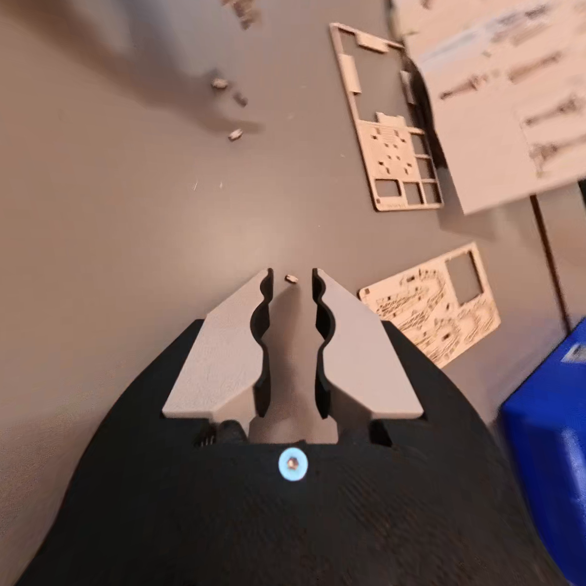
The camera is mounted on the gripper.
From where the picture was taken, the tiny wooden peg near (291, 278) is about sixteen centimetres away.
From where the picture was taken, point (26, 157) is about twelve centimetres away.
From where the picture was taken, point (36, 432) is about eleven centimetres away.
